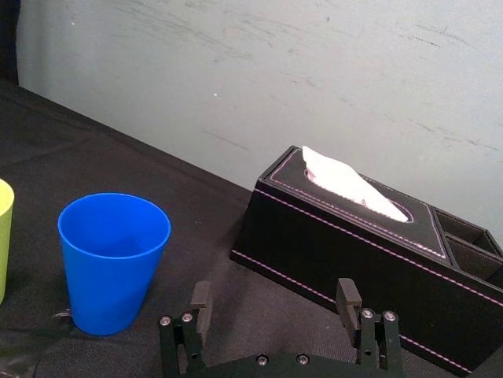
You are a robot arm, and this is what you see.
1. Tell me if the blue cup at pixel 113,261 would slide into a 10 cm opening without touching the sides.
Yes.
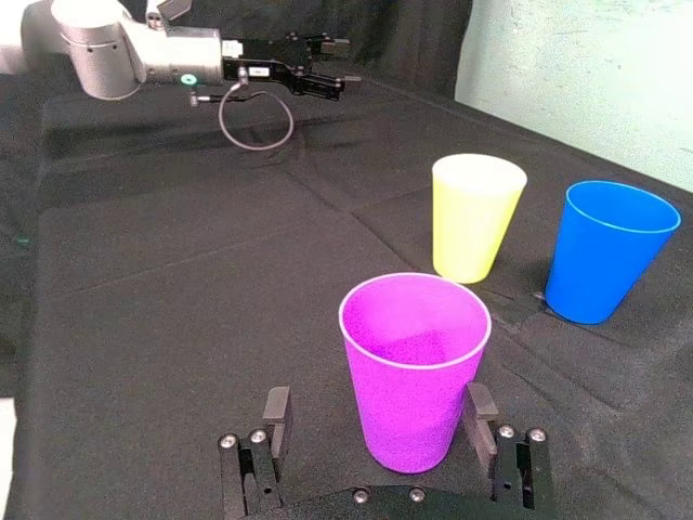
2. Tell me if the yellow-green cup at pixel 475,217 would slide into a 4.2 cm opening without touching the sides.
No.
